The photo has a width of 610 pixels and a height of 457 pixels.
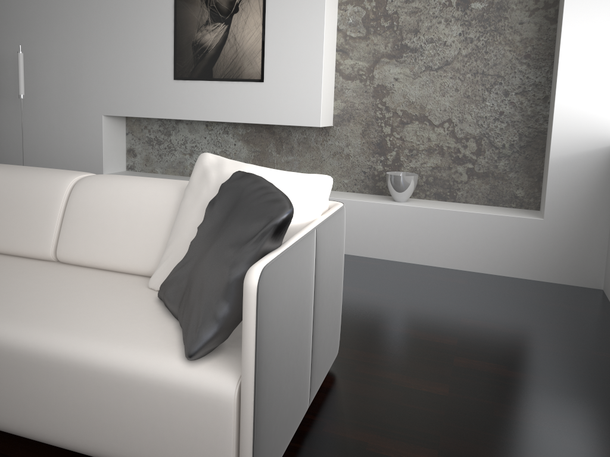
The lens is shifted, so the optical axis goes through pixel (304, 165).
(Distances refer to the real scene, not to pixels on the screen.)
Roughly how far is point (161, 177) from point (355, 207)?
1660 millimetres

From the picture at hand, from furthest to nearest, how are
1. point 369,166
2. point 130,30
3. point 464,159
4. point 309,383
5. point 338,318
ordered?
point 130,30
point 369,166
point 464,159
point 338,318
point 309,383

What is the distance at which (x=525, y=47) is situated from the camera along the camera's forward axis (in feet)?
11.1

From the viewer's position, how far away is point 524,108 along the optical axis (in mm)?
3414

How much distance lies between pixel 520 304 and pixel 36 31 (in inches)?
165

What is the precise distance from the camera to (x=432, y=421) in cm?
175

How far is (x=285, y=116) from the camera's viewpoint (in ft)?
12.1

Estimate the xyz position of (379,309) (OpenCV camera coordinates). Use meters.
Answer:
(0.38, 0.74, 2.69)

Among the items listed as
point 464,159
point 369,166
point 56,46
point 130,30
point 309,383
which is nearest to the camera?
point 309,383

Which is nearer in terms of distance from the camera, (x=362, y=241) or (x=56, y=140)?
(x=362, y=241)

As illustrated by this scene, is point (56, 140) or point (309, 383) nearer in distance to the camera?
point (309, 383)

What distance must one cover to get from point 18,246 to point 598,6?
320 centimetres

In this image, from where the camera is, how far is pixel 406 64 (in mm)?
3641

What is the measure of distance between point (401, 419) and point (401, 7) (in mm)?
2709

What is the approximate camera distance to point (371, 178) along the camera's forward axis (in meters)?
3.81

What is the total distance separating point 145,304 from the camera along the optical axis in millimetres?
1688

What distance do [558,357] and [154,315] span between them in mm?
1702

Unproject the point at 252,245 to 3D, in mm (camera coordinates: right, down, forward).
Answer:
(-136, 206, 1350)

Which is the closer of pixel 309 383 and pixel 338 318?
pixel 309 383

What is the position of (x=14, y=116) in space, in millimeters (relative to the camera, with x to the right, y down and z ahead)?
(-2525, -429, 4560)

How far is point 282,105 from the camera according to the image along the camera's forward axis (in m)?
3.69

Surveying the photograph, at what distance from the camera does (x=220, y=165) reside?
6.26 feet
